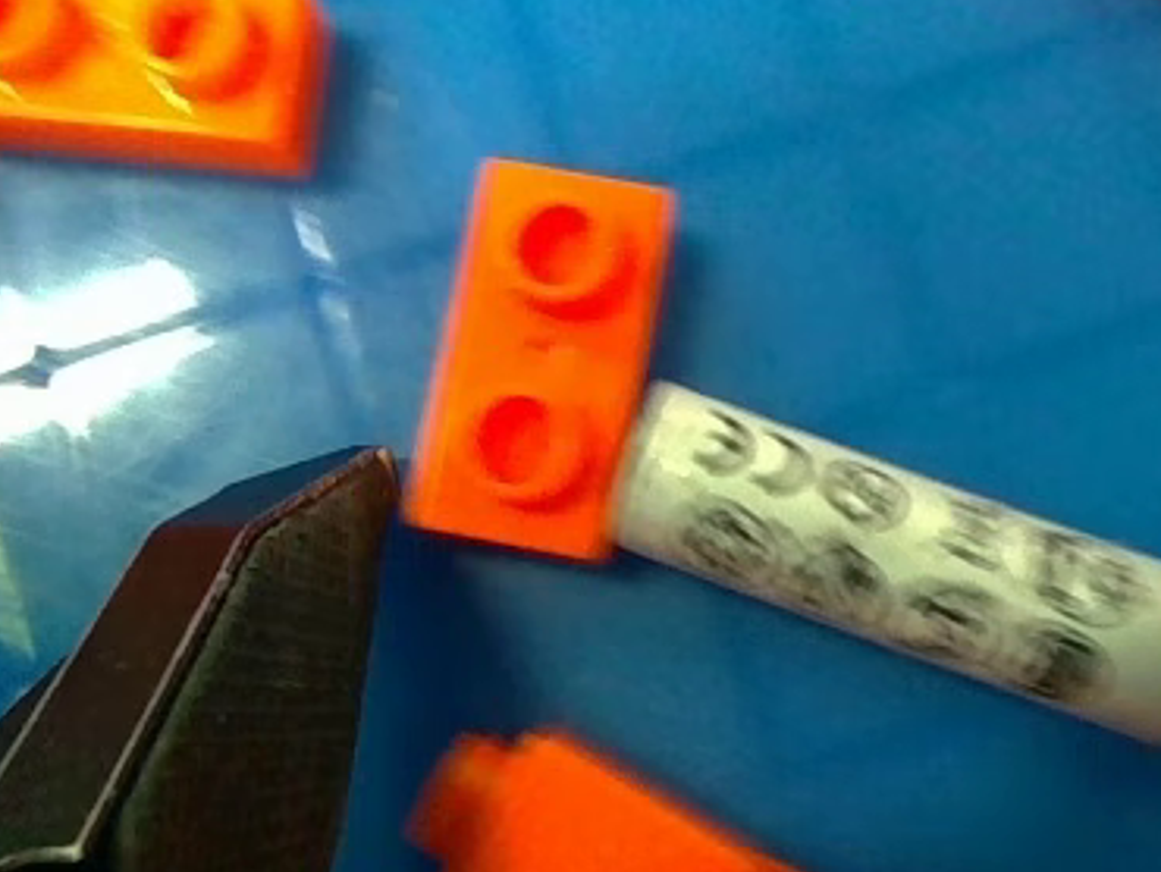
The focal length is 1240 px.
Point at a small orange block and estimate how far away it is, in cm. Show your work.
Pixel: (541, 356)
Edge pixels: (501, 544), (585, 174)
Size in the image = √((585 − 501)² + (544 − 174)²) = 379 px
Actual size ≈ 3.1 cm
Depth = focal length × actual size ÷ size in the image = 1240 × 3.1 ÷ 379 = 10.1 cm
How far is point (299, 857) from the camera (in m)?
0.077
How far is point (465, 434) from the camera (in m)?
0.101
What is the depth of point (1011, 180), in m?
0.113
